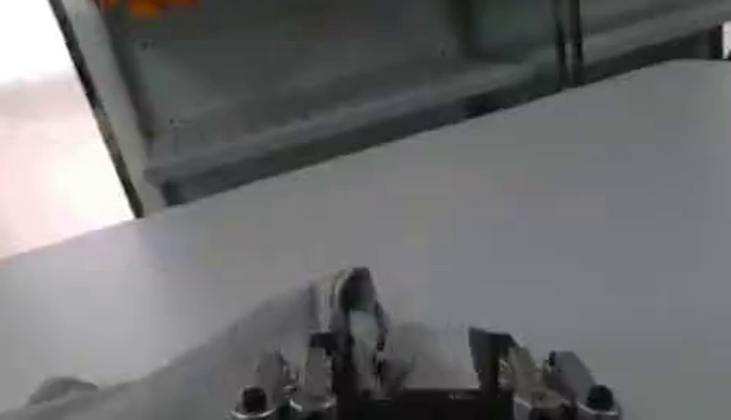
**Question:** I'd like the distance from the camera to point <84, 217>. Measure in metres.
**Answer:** 1.630 m

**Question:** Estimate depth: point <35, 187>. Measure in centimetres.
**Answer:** 157.0 cm

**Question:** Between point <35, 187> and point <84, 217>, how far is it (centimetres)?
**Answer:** 15.9 cm

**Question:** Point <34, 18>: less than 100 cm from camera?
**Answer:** nope

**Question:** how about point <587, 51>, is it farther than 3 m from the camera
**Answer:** nope

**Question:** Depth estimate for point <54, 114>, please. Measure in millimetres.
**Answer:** 1516 mm

